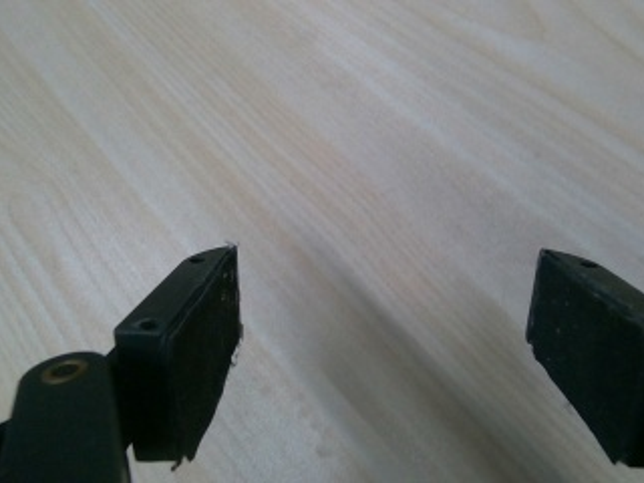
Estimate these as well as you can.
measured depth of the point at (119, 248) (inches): 5.9
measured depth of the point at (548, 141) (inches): 5.1
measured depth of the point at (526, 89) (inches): 5.3
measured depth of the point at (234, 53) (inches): 6.2
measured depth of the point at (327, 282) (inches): 5.3
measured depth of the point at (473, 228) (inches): 5.1
